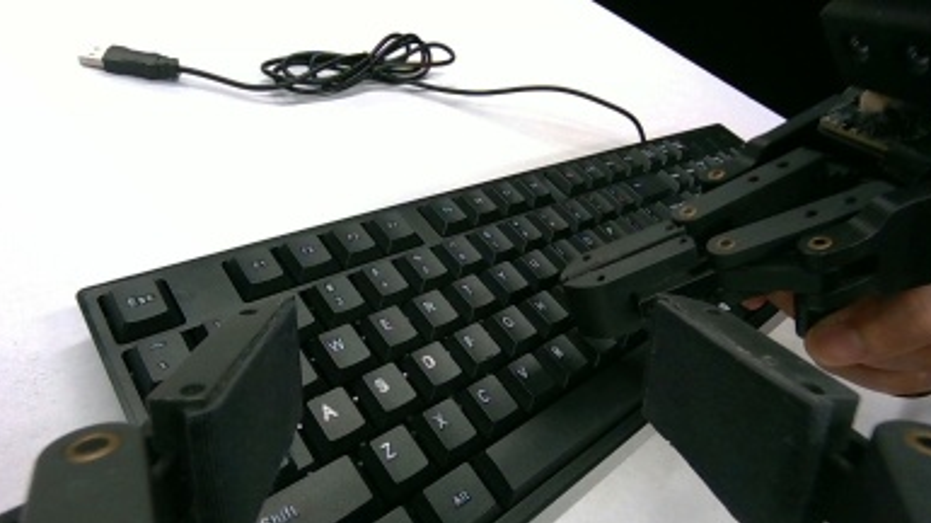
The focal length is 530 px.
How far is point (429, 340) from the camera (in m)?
0.183
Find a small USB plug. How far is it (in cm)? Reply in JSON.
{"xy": [122, 61], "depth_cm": 26.6}
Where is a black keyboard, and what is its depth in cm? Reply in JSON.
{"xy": [470, 405], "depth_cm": 16.9}
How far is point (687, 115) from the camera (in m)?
0.446
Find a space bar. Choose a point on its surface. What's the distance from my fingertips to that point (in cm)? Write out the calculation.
Where the fingertips would meet: pixel (477, 325), depth ≈ 11.4 cm
Space bar: pixel (538, 449), depth ≈ 16.5 cm
Ahead = object depth - fingertip depth = 16.5 - 11.4 = 5.1 cm
Right of the fingertips ≈ 2.3 cm
Down from the fingertips ≈ 4.2 cm
Total distance = √(ahead² + right² + down²) = √(5.1² + 2.3² + 4.2²) = 7.0 cm
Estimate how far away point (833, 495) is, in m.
0.063
